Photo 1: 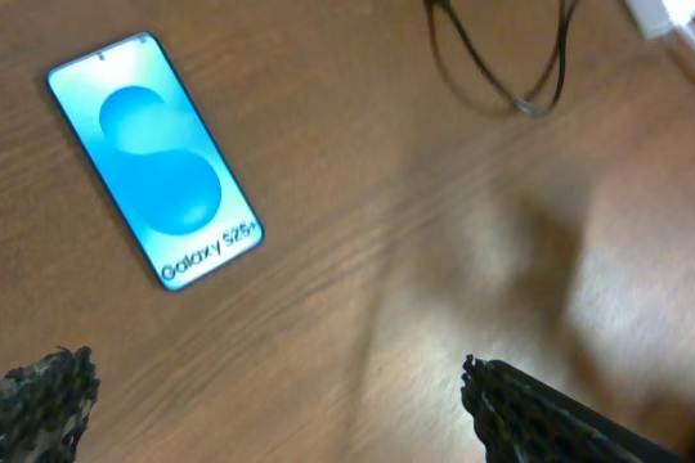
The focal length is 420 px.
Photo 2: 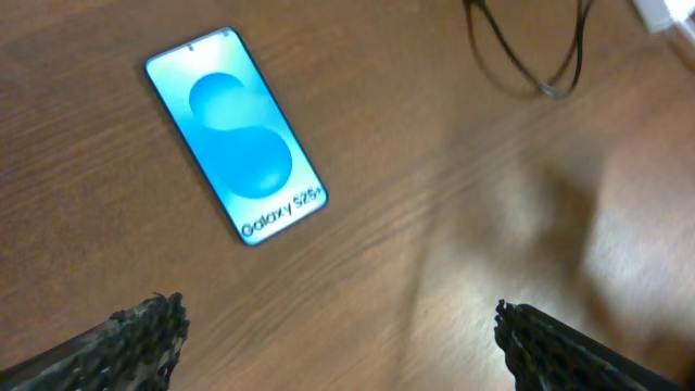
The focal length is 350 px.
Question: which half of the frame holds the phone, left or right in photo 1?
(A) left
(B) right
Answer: (A) left

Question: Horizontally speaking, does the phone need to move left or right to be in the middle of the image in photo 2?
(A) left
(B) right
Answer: (B) right

